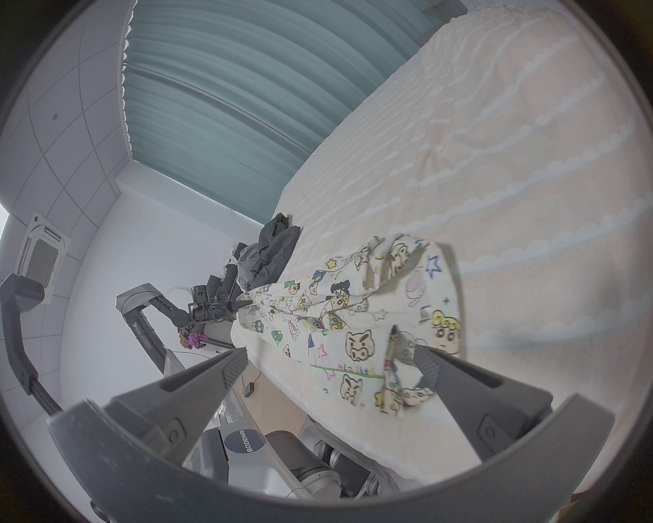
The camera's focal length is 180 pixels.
How far is the point at (195, 346) from where the picture was taken? [feet] Leave out the unit.
Answer: 6.1
How far is the point at (263, 196) from where the picture was taken? [feet] Leave out the unit.
Answer: 7.4
How far is the point at (225, 146) from where the picture was taken? [feet] Leave out the unit.
Answer: 5.1
How far is the point at (307, 398) from where the picture was taken? [feet] Leave out the unit.
Answer: 0.9
How far is the point at (273, 102) from where the picture was taken? [feet] Leave out the unit.
Answer: 3.8
How far is the point at (187, 157) from where the picture was taken? [feet] Leave out the unit.
Answer: 5.6
what depth is the point at (320, 119) at
[feet] Leave out the unit.
Answer: 4.2
How much is the distance from the point at (225, 146) to the point at (195, 346)? [feet] Leave out the unit.
Answer: 8.1
